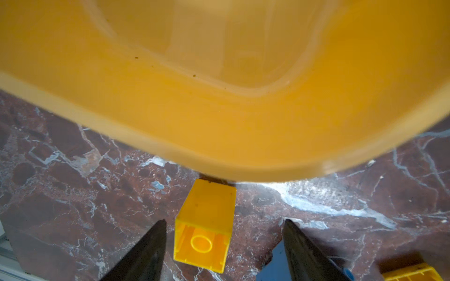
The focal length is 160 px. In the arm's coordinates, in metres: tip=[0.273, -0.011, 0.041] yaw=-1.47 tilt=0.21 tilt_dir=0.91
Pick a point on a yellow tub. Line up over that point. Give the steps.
Yellow tub: at (256, 90)
Where the gripper would land: (222, 231)
Gap right in the picture ≈ 0.017 m
Gap up in the picture ≈ 0.075 m
Picture right, in the arm's axes = (cos(yaw), sin(yaw)) = (cos(-1.47), sin(-1.47)) = (0.101, -0.995)
Picture up, in the arm's axes = (-sin(yaw), cos(yaw)) = (0.995, 0.101)
Move = gap right · picture right + gap up · picture up = 0.017 · (0.101, -0.995) + 0.075 · (0.995, 0.101) = (0.076, -0.009) m
Goal = tip + move = (0.273, -0.011) + (0.076, -0.009) = (0.349, -0.020) m
Distance to move = √(0.076² + (-0.009)²) = 0.077 m
Lined up before the move (within 0.02 m)? 0.077 ≥ 0.02, so no
